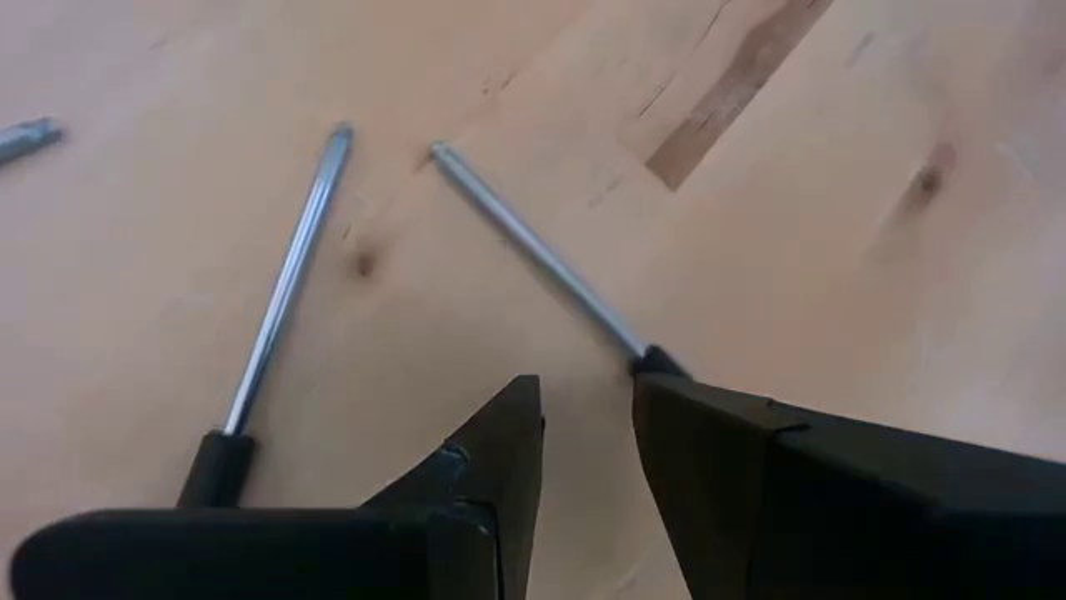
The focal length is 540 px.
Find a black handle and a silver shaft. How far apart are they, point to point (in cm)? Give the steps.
Black handle: at (212, 484), depth ≈ 9.1 cm
Silver shaft: at (453, 165), depth ≈ 11.0 cm
Gap across the image ≈ 7.0 cm
Depth gap = 11.0 − 9.1 = 1.9 cm
Distance = √(gap across the image² + depth gap²) = √(7.0² + 1.9²) = 7.3 cm
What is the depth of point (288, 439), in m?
0.097
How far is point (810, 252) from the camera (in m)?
0.126
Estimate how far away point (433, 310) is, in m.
0.106
